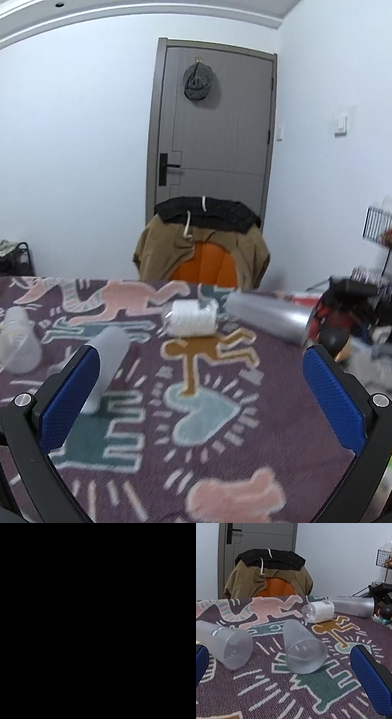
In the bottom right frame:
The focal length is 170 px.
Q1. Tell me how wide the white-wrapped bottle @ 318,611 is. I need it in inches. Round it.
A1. 3

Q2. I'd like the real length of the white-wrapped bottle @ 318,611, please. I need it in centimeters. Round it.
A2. 11

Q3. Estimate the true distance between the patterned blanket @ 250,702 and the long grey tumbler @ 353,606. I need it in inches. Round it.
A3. 20

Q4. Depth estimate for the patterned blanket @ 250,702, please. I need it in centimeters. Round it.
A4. 24

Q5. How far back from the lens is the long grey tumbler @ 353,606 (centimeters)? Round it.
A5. 61

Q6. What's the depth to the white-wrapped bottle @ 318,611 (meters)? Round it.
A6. 0.52

